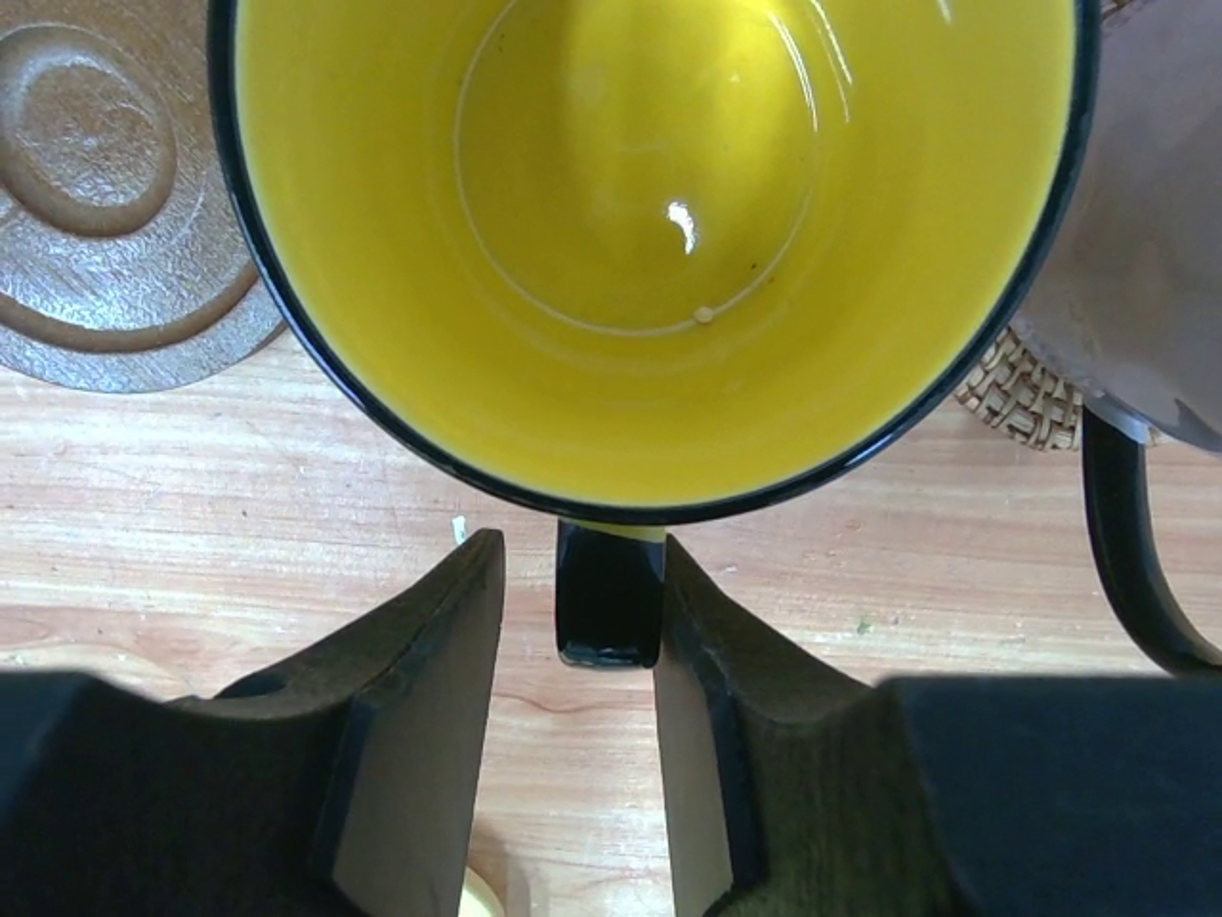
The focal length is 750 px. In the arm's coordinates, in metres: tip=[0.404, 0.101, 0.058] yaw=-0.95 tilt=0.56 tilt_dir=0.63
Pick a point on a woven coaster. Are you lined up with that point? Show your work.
Woven coaster: at (1012, 392)
Spot straight below the gripper: (573, 551)
Error right in the picture ≈ 0.102 m
Error up in the picture ≈ 0.026 m
Picture right, in the arm's axes = (cos(yaw), sin(yaw)) = (cos(-0.95), sin(-0.95)) = (0.582, -0.813)
Picture up, in the arm's axes = (-sin(yaw), cos(yaw)) = (0.813, 0.582)
Move = error right * picture right + error up * picture up = 0.102 * (0.582, -0.813) + 0.026 * (0.813, 0.582) = (0.081, -0.068) m
Goal = tip + move = (0.404, 0.101) + (0.081, -0.068) = (0.485, 0.033) m
Length of the move = sqrt(0.081^2 + (-0.068)^2) = 0.106 m
Lined up (within 0.02 m)? 0.106 >= 0.02, so no
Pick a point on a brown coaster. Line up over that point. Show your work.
Brown coaster: at (115, 191)
Spot straight below the gripper: (573, 551)
Error right in the picture ≈ -0.099 m
Error up in the picture ≈ 0.070 m
Picture right, in the arm's axes = (cos(yaw), sin(yaw)) = (cos(-0.95), sin(-0.95)) = (0.582, -0.813)
Picture up, in the arm's axes = (-sin(yaw), cos(yaw)) = (0.813, 0.582)
Move = error right * picture right + error up * picture up = -0.099 * (0.582, -0.813) + 0.070 * (0.813, 0.582) = (-0.001, 0.121) m
Goal = tip + move = (0.404, 0.101) + (-0.001, 0.121) = (0.403, 0.222) m
Length of the move = sqrt((-0.001)^2 + 0.121^2) = 0.121 m
Lined up before moving (within 0.02 m)? 0.121 >= 0.02, so no
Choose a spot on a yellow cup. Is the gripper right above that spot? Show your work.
Yellow cup: at (650, 230)
Spot straight below the gripper: (573, 551)
Error right in the picture ≈ 0.016 m
Error up in the picture ≈ 0.061 m
Picture right, in the arm's axes = (cos(yaw), sin(yaw)) = (cos(-0.95), sin(-0.95)) = (0.582, -0.813)
Picture up, in the arm's axes = (-sin(yaw), cos(yaw)) = (0.813, 0.582)
Move = error right * picture right + error up * picture up = 0.016 * (0.582, -0.813) + 0.061 * (0.813, 0.582) = (0.059, 0.022) m
Goal = tip + move = (0.404, 0.101) + (0.059, 0.022) = (0.463, 0.123) m
Length of the move = sqrt(0.059^2 + 0.022^2) = 0.063 m
Lined up (within 0.02 m)? 0.063 >= 0.02, so no
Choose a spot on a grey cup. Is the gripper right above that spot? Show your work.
Grey cup: at (1146, 230)
Spot straight below the gripper: (573, 551)
Error right in the picture ≈ 0.086 m
Error up in the picture ≈ 0.062 m
Picture right, in the arm's axes = (cos(yaw), sin(yaw)) = (cos(-0.95), sin(-0.95)) = (0.582, -0.813)
Picture up, in the arm's axes = (-sin(yaw), cos(yaw)) = (0.813, 0.582)
Move = error right * picture right + error up * picture up = 0.086 * (0.582, -0.813) + 0.062 * (0.813, 0.582) = (0.100, -0.034) m
Goal = tip + move = (0.404, 0.101) + (0.100, -0.034) = (0.504, 0.067) m
Length of the move = sqrt(0.100^2 + (-0.034)^2) = 0.106 m
Lined up (within 0.02 m)? 0.106 >= 0.02, so no
